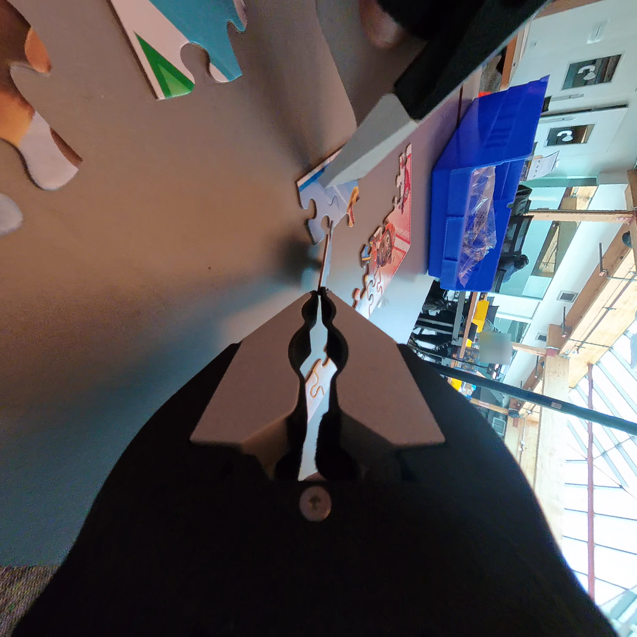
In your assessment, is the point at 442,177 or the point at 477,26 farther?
the point at 442,177

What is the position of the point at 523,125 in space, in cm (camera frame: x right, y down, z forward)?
(26.2, -24.6, 34.1)

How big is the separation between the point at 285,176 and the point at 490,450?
0.446 feet

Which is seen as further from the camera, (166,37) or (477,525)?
(166,37)

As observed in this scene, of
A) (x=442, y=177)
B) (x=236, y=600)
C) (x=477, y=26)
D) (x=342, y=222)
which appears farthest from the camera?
(x=442, y=177)

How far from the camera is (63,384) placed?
0.254 ft

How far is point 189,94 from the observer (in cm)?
8.8

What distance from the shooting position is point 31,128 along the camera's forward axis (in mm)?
62

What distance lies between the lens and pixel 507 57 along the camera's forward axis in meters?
1.162

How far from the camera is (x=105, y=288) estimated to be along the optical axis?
8.1 centimetres

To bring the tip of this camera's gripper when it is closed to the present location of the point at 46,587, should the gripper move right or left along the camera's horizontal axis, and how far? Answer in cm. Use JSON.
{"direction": "left", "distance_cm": 4.4}

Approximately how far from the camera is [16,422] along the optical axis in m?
0.071

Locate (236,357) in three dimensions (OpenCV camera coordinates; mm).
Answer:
(-27, 13, 88)

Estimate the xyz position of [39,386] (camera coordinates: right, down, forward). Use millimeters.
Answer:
(-76, 18, 73)

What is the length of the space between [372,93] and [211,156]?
0.066 m

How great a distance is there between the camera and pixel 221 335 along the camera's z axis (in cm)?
12.2

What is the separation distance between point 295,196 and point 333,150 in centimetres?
4.6

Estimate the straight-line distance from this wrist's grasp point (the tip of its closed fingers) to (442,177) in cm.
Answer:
30.2

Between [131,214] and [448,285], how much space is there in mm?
468

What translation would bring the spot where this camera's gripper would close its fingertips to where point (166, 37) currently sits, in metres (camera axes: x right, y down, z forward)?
(-0.046, -0.068, -0.073)

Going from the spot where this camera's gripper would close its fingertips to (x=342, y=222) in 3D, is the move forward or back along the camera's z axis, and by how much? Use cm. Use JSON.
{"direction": "forward", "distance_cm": 3.9}

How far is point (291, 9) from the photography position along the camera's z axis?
11.4 centimetres

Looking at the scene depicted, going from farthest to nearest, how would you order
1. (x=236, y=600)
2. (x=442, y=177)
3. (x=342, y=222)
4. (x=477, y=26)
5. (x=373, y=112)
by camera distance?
(x=442, y=177), (x=342, y=222), (x=373, y=112), (x=477, y=26), (x=236, y=600)

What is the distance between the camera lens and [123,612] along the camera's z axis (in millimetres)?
38

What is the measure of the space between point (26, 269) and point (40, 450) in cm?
5.1

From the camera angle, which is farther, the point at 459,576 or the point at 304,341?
the point at 304,341

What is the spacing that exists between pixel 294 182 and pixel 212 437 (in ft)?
0.411
